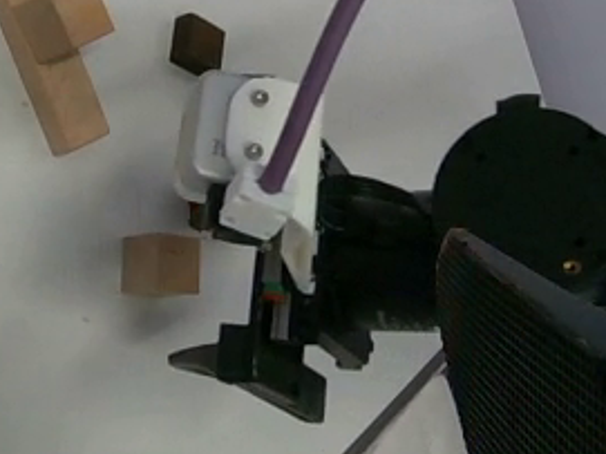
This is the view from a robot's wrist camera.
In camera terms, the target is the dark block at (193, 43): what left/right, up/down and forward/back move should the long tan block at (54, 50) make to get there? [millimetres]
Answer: 64 millimetres to the right; 13 millimetres up; 95 millimetres forward
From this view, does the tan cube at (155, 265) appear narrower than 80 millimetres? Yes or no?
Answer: Yes
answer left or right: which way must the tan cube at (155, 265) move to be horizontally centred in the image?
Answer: Right
